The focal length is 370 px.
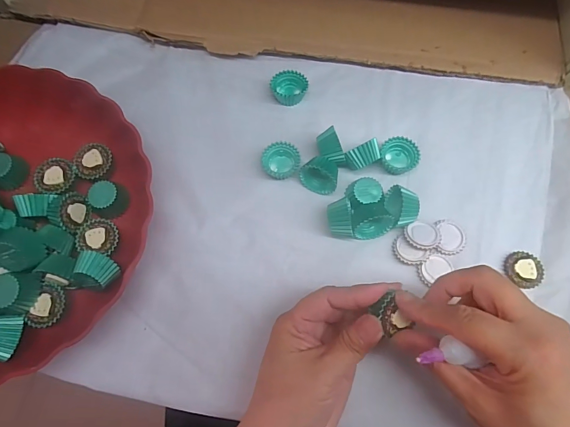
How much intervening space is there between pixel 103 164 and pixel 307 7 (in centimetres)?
24.9

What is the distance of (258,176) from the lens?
330 millimetres

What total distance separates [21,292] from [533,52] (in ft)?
1.600

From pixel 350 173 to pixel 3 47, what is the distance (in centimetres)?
37.4

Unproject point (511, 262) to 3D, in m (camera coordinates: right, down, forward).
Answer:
(0.182, 0.040, 0.296)

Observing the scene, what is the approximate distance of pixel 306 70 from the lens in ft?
1.180

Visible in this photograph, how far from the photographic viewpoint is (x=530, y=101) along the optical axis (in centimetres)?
34.5

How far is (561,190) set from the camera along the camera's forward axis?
0.311m

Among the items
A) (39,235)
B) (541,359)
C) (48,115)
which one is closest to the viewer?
(541,359)

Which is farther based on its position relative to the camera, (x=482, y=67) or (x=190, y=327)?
(x=482, y=67)

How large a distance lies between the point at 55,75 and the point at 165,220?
0.149m

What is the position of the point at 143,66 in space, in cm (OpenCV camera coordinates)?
(-13.8, -14.4, 36.0)

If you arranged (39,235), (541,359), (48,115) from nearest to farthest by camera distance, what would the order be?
1. (541,359)
2. (39,235)
3. (48,115)

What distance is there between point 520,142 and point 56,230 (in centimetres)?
40.1

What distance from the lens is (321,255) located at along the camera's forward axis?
0.303 m

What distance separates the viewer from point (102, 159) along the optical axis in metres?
0.314

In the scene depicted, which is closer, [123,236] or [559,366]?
[559,366]

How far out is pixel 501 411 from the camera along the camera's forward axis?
193 mm

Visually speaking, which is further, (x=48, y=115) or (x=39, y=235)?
(x=48, y=115)

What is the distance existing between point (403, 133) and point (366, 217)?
9.6cm

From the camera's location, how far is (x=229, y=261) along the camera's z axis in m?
0.302

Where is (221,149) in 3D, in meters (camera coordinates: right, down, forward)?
(-0.058, -0.058, 0.336)

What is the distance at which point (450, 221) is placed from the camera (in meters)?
0.309
